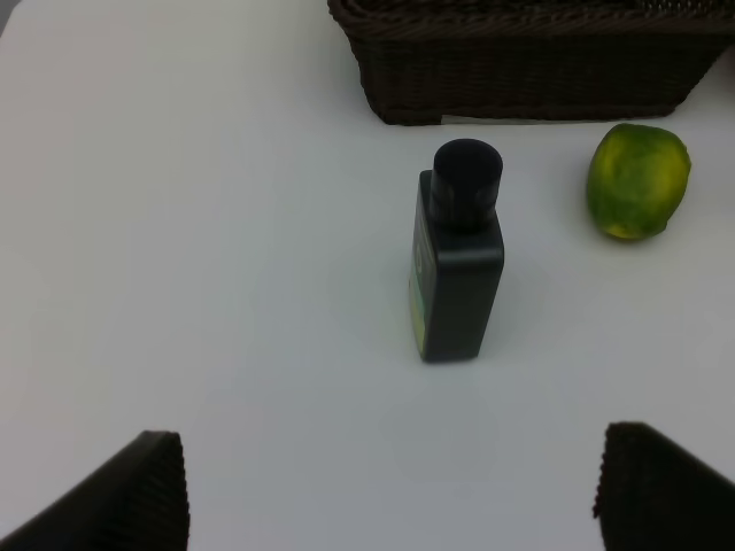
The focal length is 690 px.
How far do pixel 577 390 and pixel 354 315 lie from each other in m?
0.139

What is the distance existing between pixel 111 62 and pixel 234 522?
0.396m

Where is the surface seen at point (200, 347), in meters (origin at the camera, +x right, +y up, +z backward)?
(-0.103, -0.040, -0.416)

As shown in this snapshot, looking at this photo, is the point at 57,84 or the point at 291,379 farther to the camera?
the point at 57,84

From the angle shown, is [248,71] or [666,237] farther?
[248,71]

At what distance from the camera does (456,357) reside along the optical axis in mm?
407

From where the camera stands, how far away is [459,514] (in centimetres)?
36.0

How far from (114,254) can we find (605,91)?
359 mm

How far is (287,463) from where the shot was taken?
0.375 m

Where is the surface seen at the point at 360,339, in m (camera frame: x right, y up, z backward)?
(-0.008, -0.036, -0.421)

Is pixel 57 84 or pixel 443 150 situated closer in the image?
pixel 443 150

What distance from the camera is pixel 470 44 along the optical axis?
45.6 cm

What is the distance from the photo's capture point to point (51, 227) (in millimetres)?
468

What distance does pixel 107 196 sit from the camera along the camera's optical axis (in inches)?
19.10

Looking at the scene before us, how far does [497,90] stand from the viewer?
0.499 meters

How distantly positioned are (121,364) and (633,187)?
32.6 centimetres

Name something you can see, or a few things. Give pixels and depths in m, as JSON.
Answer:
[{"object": "green fruit", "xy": [637, 181], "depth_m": 0.433}, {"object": "pump bottle", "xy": [456, 266], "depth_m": 0.336}]

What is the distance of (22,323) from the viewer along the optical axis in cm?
42.4
